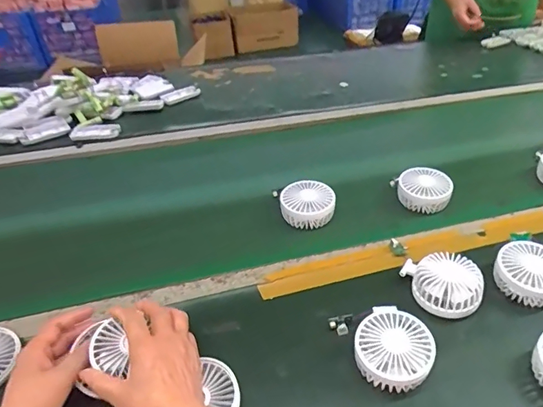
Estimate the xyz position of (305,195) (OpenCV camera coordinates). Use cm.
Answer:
(5.7, -1.3, 72.0)

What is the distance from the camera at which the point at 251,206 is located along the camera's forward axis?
0.763 metres

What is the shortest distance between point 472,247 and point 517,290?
10.4 cm

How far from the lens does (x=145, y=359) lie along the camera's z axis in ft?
1.513

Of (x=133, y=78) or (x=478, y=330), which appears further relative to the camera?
(x=133, y=78)

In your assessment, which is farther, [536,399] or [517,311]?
[517,311]

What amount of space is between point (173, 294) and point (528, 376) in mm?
463

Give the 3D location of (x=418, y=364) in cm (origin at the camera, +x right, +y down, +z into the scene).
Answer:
(16.3, 17.8, 47.7)

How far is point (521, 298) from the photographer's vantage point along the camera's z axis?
1.836 ft

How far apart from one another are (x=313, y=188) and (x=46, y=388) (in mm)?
452

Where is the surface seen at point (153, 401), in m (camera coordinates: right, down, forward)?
(-0.114, 0.193, 0.441)

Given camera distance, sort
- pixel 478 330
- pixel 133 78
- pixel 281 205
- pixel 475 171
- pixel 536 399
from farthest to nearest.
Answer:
1. pixel 133 78
2. pixel 475 171
3. pixel 281 205
4. pixel 478 330
5. pixel 536 399

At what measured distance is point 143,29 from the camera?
1.905m

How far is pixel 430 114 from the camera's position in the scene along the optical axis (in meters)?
0.987

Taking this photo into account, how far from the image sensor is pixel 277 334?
0.564m

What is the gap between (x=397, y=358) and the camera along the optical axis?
48.4 centimetres

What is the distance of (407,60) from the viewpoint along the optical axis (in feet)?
4.548

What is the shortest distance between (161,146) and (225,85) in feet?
0.990

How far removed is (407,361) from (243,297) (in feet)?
0.755

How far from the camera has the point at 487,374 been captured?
0.503 metres

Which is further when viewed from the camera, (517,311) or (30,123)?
(30,123)

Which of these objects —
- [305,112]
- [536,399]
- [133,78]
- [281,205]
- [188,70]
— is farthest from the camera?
[188,70]

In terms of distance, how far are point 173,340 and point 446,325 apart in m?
0.338
